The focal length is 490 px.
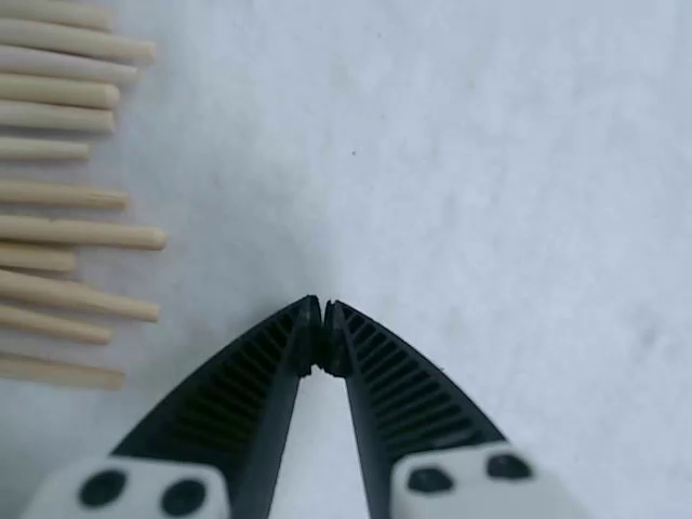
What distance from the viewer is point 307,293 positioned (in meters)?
0.146

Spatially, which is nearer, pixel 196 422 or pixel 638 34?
pixel 196 422

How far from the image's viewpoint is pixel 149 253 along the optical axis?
135 mm

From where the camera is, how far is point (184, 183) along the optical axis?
0.446ft

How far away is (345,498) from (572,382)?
0.281 feet

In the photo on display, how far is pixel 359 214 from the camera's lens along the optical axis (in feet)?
0.484

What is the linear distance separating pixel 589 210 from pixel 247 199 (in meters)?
0.110

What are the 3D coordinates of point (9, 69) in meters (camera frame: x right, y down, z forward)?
(-0.084, -0.046, 0.118)

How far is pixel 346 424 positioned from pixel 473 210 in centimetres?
7.9

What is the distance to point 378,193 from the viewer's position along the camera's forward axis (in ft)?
0.485

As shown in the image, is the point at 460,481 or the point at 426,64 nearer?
the point at 460,481

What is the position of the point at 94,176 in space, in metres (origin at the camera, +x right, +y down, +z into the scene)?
(-0.070, -0.022, 0.131)

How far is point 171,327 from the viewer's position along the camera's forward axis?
0.139 metres

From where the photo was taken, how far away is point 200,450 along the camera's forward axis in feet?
0.278

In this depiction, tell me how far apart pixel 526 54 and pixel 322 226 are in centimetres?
8.3

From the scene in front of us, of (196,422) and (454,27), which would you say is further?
(454,27)

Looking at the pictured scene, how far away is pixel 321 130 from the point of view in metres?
0.143

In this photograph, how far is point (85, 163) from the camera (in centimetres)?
13.1

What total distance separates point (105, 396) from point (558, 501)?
120 mm

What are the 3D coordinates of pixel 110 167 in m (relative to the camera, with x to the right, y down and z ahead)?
(-0.066, -0.025, 0.132)

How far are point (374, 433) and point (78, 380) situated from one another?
0.091m
